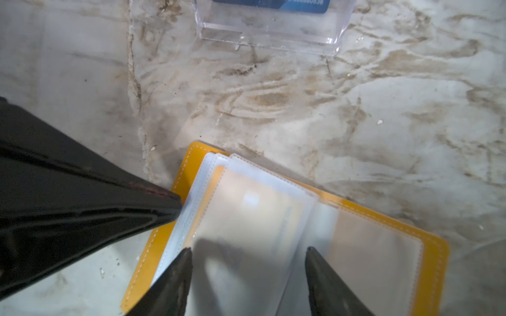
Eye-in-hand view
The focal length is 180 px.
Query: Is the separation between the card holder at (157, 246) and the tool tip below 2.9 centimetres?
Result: No.
